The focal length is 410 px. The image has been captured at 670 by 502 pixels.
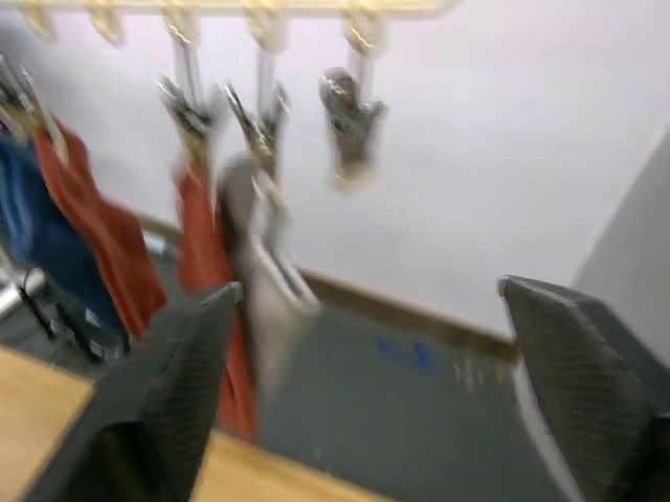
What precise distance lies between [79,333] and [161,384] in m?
1.141

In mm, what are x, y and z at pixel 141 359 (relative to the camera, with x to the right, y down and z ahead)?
(-32, 18, 66)

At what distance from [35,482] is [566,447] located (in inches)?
3.39

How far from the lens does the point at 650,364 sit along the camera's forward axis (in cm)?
6.4

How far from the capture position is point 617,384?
64mm

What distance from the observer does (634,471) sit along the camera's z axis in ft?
0.203

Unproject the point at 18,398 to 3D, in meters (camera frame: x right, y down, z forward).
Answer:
(-0.231, 0.108, 0.295)

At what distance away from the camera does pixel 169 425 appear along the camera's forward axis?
62 mm

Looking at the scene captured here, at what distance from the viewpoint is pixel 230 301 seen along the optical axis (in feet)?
0.318

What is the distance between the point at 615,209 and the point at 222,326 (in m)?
0.895

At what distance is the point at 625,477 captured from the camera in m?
0.063

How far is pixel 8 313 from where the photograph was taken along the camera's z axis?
3.524 feet

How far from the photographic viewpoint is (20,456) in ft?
0.875

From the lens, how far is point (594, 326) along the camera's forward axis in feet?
0.231

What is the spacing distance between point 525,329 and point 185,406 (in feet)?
0.240

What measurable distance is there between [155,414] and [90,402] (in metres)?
0.011

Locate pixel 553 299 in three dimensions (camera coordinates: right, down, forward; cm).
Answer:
(4.3, 1.0, 8.1)
